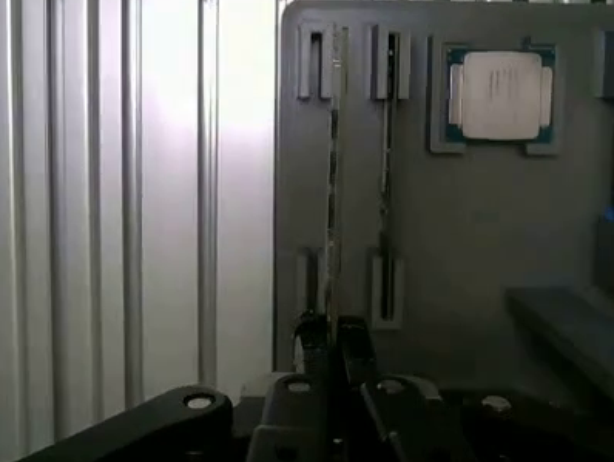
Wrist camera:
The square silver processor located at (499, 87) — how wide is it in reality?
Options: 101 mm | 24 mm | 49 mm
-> 49 mm
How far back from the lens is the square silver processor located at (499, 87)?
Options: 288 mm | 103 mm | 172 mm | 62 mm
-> 288 mm
